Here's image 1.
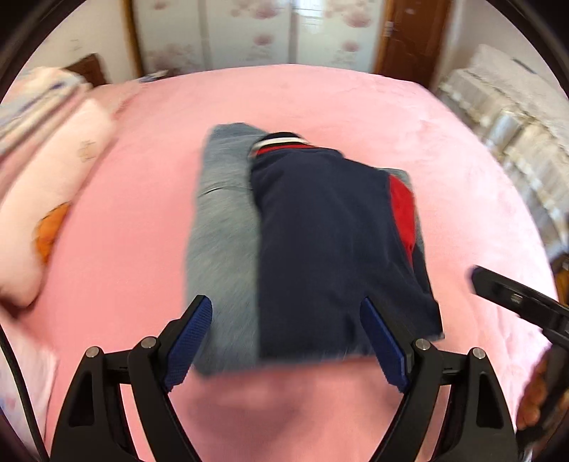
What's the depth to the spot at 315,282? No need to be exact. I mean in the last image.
about 15cm

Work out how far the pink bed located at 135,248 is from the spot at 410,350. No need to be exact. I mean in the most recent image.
about 41cm

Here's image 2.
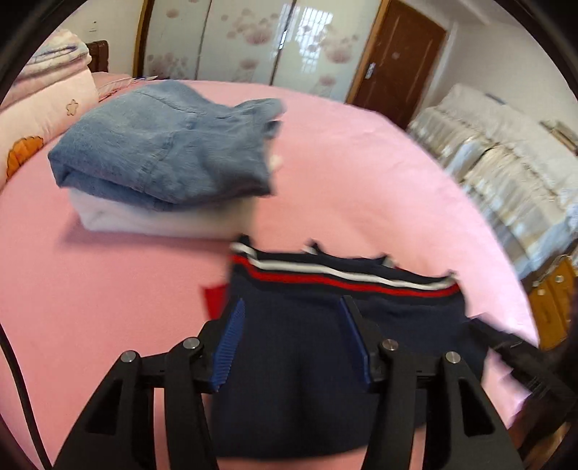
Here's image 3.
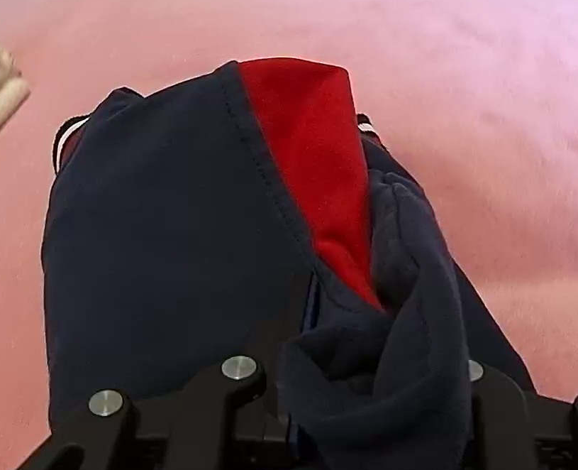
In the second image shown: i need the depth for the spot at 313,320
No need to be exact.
about 18cm

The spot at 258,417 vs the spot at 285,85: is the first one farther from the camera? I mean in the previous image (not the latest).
no

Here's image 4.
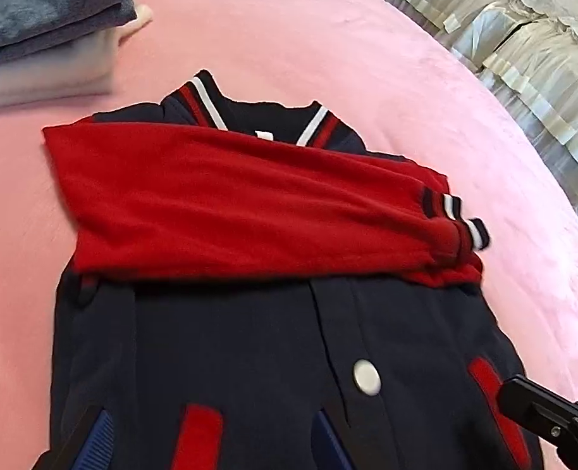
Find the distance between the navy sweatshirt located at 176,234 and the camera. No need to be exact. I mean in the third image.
about 14cm

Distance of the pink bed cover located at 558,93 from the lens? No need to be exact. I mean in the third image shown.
about 22cm

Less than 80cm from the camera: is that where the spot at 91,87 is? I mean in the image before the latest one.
yes

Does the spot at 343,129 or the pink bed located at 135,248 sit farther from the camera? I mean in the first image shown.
the spot at 343,129

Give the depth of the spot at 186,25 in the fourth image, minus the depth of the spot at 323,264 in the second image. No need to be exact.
20cm

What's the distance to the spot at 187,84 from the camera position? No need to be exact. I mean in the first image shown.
about 79cm

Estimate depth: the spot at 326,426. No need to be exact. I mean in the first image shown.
about 20cm

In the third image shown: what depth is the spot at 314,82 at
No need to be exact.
about 15cm

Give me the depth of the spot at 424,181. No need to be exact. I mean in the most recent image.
about 32cm

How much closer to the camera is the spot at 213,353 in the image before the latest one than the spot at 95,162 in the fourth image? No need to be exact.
9cm

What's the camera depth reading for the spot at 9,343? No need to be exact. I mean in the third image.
about 18cm

